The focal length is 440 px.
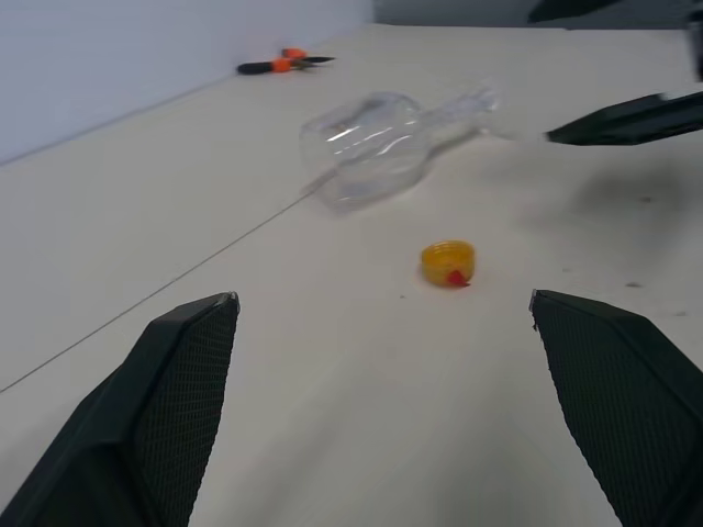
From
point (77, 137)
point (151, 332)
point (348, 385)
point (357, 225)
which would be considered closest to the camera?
point (151, 332)

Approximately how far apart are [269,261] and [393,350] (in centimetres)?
10.5

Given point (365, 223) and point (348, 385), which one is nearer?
point (348, 385)

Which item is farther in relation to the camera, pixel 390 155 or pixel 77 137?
pixel 77 137

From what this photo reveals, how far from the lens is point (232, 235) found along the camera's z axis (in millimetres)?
297

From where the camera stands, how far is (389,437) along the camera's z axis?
170mm

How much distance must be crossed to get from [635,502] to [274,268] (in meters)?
0.220

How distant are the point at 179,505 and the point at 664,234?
275 mm

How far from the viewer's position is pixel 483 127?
14.77 inches

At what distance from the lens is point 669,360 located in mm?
66

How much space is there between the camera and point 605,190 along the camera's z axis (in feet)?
0.921

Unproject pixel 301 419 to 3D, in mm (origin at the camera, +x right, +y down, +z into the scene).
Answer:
(-21, 65, 182)

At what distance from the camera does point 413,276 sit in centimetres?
24.2

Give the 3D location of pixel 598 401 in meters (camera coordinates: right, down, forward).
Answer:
(0.044, 0.024, 0.076)

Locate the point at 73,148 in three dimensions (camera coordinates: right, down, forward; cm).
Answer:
(-30.9, -13.0, 47.5)

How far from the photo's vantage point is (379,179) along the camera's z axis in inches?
12.79

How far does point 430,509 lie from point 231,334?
97 mm

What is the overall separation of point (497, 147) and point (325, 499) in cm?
29.2

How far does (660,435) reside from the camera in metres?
0.062

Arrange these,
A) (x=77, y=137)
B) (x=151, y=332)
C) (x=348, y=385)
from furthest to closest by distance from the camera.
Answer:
(x=77, y=137), (x=348, y=385), (x=151, y=332)

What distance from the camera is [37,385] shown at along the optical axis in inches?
8.39

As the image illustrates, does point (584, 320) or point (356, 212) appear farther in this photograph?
point (356, 212)

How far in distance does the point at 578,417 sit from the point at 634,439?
1.5 centimetres
